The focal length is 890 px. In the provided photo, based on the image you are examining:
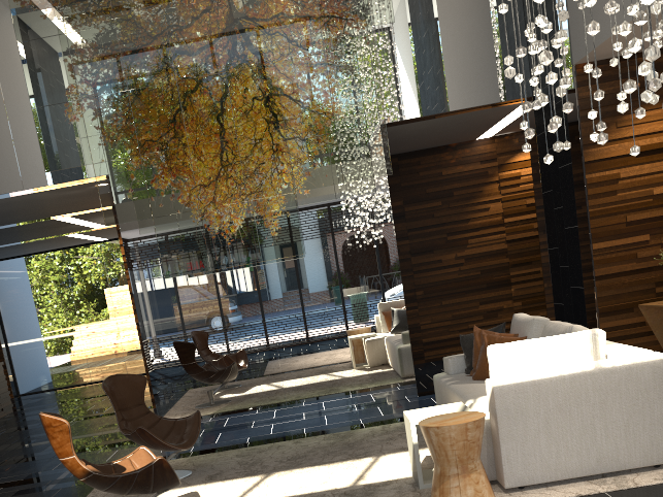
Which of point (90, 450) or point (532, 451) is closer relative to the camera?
point (532, 451)

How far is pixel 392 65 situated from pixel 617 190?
8.69 feet

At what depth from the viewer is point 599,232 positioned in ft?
27.0

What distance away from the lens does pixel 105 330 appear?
18.5m

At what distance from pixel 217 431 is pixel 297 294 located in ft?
5.55

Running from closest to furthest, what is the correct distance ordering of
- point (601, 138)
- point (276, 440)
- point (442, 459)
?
point (601, 138) → point (442, 459) → point (276, 440)

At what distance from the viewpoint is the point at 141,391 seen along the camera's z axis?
24.7ft

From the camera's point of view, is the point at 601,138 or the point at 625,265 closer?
the point at 601,138

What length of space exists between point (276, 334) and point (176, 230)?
1654 mm

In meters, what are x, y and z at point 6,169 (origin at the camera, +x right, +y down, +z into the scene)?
(-3.34, -0.80, 9.44)

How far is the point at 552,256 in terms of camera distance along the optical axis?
31.1 feet

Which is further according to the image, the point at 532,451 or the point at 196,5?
the point at 196,5

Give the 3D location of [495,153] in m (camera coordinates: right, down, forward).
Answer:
(2.15, -1.19, 12.57)

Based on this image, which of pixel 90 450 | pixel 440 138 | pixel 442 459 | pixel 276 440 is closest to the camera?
pixel 442 459

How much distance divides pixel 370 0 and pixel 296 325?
3224mm

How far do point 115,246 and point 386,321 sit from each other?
1030cm

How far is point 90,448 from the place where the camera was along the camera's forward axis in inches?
379

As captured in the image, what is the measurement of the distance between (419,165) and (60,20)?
5419 mm

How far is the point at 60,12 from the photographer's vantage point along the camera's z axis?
8585 millimetres

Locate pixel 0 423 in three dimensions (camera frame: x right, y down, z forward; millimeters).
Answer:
(-5249, 2682, 13648)

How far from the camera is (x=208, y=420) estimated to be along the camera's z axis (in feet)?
31.0

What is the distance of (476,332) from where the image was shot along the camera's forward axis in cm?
747

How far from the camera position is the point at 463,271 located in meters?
12.5
